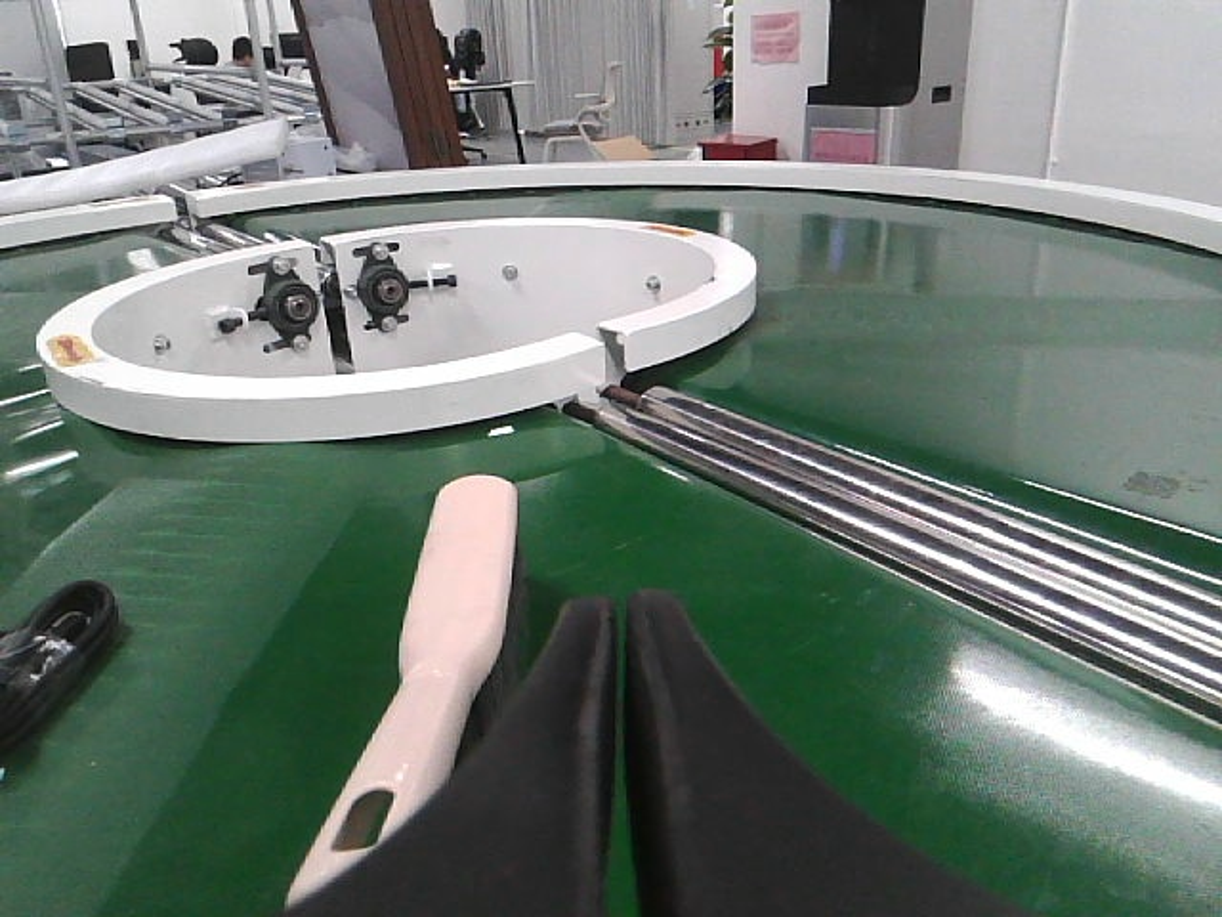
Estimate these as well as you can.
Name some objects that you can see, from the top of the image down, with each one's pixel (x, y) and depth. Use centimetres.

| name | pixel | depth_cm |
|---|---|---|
| white plastic strip | [266, 140] | 187.9 |
| white plastic strip | [1186, 222] | 106.2 |
| white plastic strip | [37, 226] | 133.6 |
| black plastic part | [375, 272] | 111.6 |
| white plastic strip | [453, 631] | 33.5 |
| black plastic part | [42, 660] | 40.0 |
| metal rod | [1175, 660] | 39.2 |

